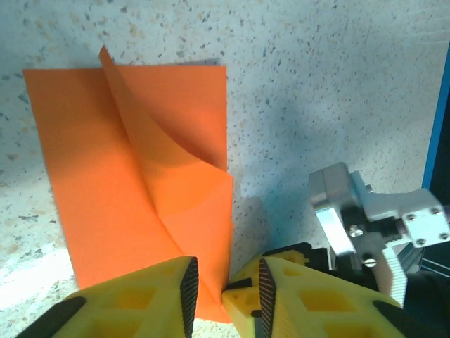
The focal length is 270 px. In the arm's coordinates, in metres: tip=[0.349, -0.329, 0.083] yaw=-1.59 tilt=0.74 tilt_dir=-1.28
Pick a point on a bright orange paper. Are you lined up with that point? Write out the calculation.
Bright orange paper: at (133, 136)
Spot straight below the gripper: (141, 206)
Offset right in the picture ≈ -0.004 m
Offset up in the picture ≈ 0.038 m
Picture right, in the arm's axes = (cos(yaw), sin(yaw)) = (cos(-1.59), sin(-1.59)) = (-0.019, -1.000)
Picture up, in the arm's axes = (-sin(yaw), cos(yaw)) = (1.000, -0.019)
Move = offset right · picture right + offset up · picture up = -0.004 · (-0.019, -1.000) + 0.038 · (1.000, -0.019) = (0.038, 0.003) m
New position = tip + move = (0.349, -0.329) + (0.038, 0.003) = (0.387, -0.326) m
Length of the move = √(0.038² + 0.003²) = 0.038 m
Lined up (within 0.02 m)? 0.038 ≥ 0.02, so no
